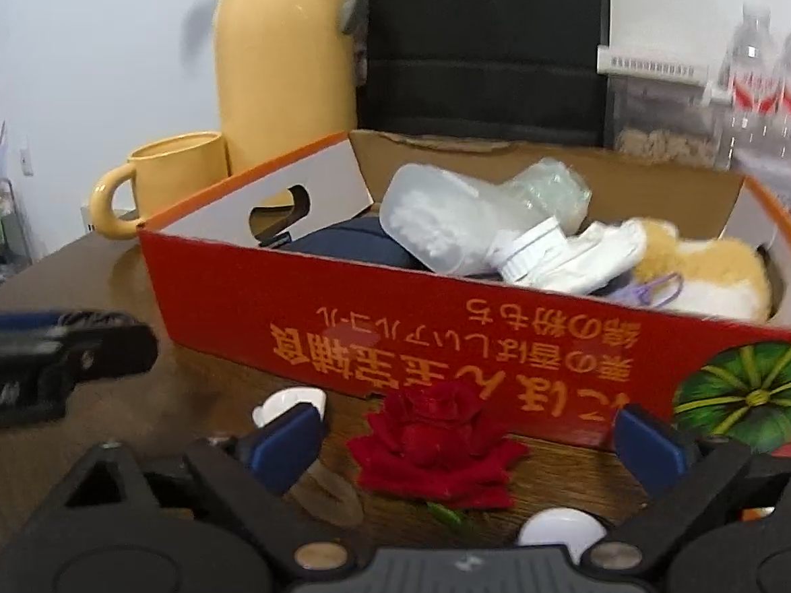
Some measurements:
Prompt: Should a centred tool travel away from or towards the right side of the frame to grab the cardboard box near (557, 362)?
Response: Towards.

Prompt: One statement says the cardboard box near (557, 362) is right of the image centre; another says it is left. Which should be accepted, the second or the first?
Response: The first.

